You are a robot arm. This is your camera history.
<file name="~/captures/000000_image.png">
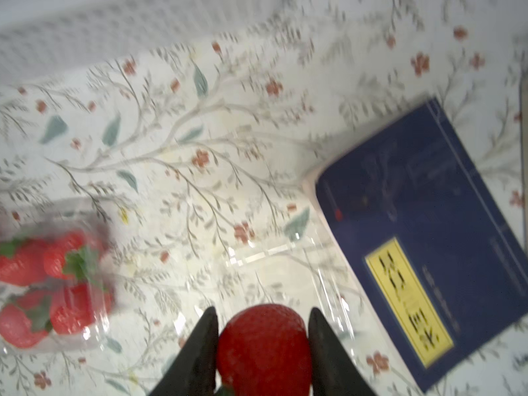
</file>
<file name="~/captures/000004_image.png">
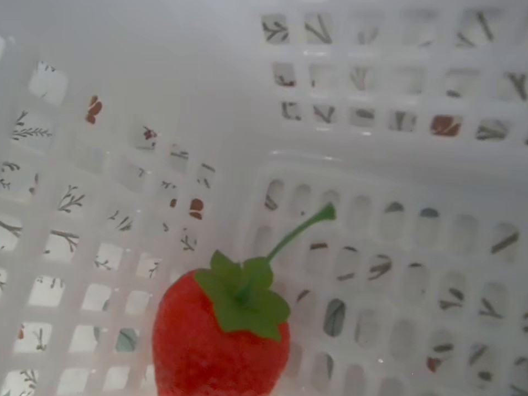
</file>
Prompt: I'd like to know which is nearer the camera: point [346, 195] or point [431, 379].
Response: point [431, 379]

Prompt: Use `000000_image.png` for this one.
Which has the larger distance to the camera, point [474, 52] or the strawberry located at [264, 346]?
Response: point [474, 52]

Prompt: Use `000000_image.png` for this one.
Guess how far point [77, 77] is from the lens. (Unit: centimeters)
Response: 21.5 cm

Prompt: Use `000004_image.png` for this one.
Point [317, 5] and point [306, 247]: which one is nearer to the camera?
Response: point [317, 5]

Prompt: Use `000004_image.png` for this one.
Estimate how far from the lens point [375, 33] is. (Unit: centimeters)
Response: 8.9 cm

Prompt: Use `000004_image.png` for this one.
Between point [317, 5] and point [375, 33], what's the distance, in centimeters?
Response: 1.4 cm

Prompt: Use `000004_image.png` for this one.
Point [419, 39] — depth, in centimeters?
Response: 8.7 cm

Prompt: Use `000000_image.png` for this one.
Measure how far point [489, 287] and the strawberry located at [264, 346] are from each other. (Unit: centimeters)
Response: 21.2 cm

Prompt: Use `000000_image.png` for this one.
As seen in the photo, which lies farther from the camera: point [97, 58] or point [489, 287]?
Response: point [97, 58]

